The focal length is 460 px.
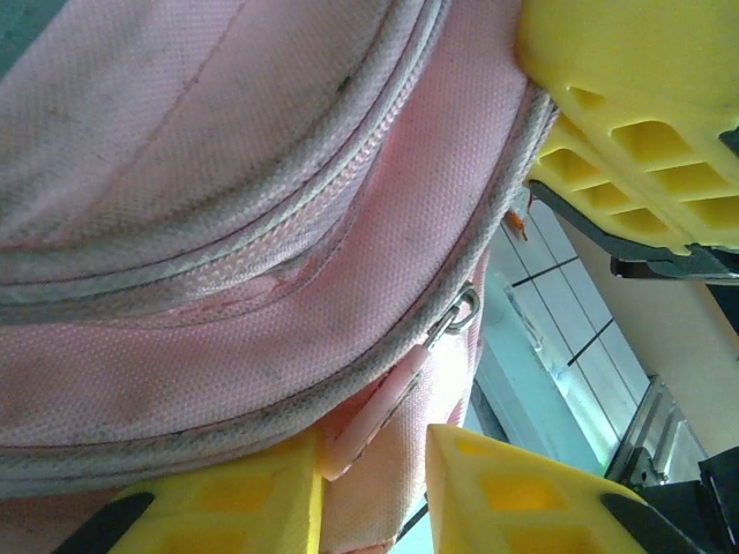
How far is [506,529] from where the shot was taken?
57 mm

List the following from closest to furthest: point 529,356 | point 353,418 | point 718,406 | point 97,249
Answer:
1. point 97,249
2. point 353,418
3. point 529,356
4. point 718,406

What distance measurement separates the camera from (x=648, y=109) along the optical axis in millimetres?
74

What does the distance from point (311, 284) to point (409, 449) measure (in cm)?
4.1

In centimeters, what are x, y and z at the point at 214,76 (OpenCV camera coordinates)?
(-2.3, -3.1, 6.9)

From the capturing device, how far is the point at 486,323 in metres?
0.343

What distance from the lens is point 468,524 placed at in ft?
0.200

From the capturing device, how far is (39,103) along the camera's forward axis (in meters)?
0.060

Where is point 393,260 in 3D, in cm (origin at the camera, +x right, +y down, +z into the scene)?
(0.4, -0.3, 7.6)

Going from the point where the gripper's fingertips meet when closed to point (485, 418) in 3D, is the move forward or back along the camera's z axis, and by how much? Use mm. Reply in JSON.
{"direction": "forward", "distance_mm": 248}

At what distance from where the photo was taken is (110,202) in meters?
0.063

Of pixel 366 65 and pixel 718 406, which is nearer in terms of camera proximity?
pixel 366 65

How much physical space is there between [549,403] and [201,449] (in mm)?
333

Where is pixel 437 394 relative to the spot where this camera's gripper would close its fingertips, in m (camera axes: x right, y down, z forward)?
(0.013, -0.010, 0.001)

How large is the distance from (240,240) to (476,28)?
55mm

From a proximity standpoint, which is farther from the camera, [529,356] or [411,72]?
[529,356]

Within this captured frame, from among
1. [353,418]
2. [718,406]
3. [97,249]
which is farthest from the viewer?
[718,406]

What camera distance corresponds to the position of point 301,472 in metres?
0.070

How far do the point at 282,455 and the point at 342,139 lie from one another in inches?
2.04

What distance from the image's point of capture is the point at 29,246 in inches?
2.33

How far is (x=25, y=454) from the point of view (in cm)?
6.2

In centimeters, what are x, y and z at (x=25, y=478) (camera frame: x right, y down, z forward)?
(-4.7, 2.7, 6.2)

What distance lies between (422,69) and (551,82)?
0.90 inches

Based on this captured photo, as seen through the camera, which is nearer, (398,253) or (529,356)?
(398,253)

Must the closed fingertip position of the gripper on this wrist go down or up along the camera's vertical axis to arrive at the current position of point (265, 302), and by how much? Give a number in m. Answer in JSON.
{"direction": "up", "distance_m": 0.030}

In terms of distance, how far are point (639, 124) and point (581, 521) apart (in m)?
0.069

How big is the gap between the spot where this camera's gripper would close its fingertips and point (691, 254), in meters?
0.085
